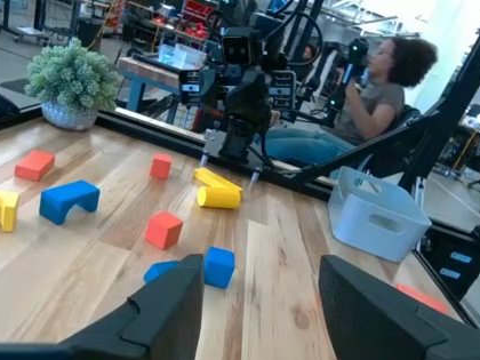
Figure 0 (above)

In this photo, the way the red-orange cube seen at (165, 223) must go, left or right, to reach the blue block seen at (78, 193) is left.
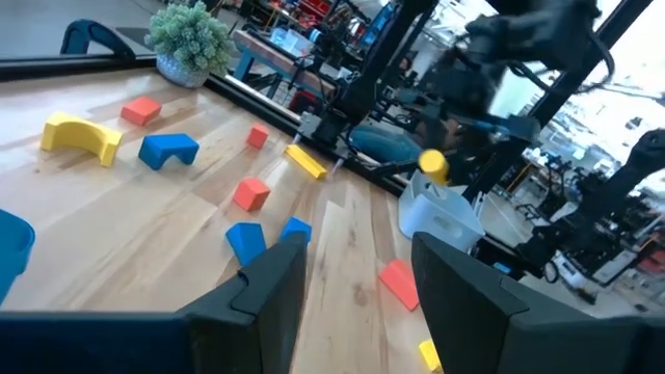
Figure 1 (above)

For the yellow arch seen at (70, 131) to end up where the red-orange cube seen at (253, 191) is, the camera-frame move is 0.169 m to the right, 0.062 m down and 0.076 m forward.
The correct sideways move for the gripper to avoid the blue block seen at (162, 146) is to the right.
